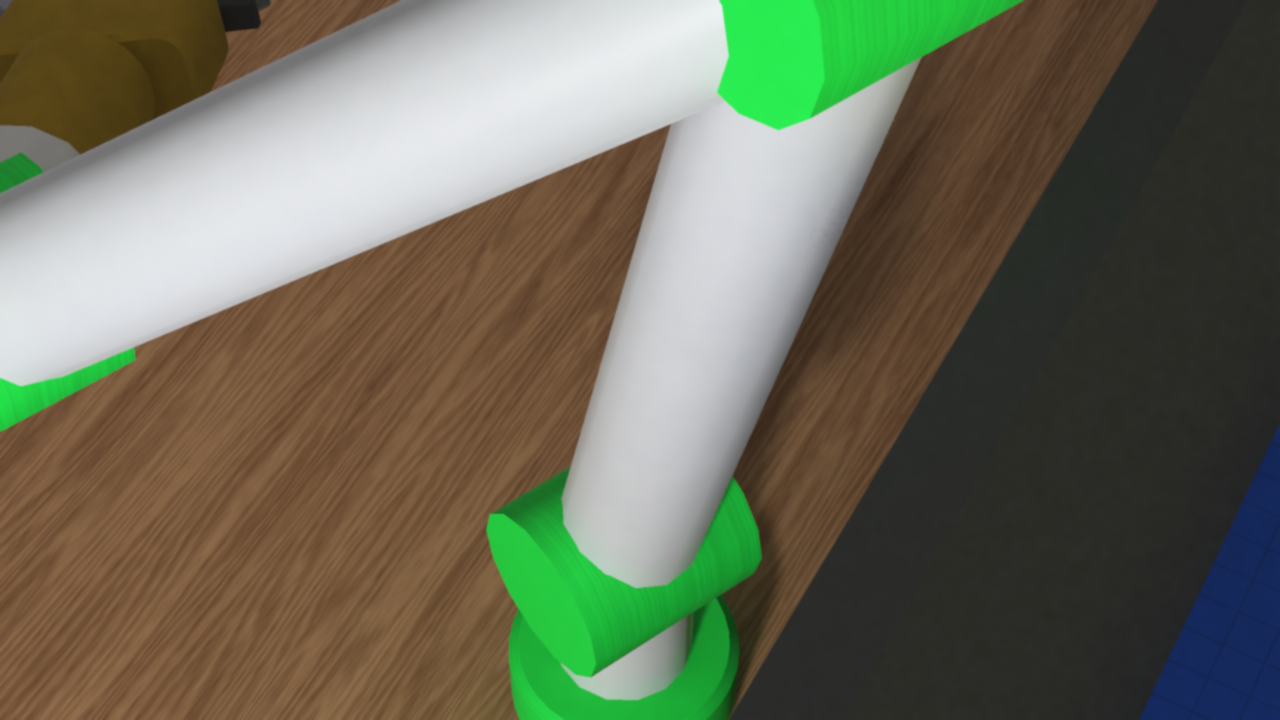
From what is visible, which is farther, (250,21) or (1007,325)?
(250,21)

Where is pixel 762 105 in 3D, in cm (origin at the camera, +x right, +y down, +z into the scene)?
(2.8, -5.7, 52.1)

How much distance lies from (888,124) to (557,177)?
558 millimetres

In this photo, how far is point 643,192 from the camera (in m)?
1.113

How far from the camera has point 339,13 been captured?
118.6 cm

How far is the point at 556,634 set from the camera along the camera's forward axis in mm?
858

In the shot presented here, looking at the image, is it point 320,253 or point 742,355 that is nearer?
point 320,253

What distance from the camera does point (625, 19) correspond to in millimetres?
525

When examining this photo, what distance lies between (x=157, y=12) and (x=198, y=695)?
0.978 ft

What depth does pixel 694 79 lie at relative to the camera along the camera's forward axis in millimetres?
531

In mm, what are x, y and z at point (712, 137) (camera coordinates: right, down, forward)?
(18, -55, 576)

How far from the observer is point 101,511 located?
1000 millimetres

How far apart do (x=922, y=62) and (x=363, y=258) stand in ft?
0.990

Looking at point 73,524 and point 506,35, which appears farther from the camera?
point 73,524

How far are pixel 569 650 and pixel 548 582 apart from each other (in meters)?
0.034

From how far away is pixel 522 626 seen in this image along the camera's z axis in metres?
0.925

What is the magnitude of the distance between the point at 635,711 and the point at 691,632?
38 millimetres

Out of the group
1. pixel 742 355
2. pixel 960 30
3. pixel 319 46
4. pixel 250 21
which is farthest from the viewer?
pixel 250 21

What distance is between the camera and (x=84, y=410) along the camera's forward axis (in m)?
1.033

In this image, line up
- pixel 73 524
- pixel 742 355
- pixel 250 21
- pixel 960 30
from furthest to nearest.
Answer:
1. pixel 73 524
2. pixel 250 21
3. pixel 742 355
4. pixel 960 30

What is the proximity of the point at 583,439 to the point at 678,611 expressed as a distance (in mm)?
101

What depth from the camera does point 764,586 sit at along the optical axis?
3.209 feet

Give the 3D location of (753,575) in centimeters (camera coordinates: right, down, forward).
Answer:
(4.8, 9.1, 98.1)
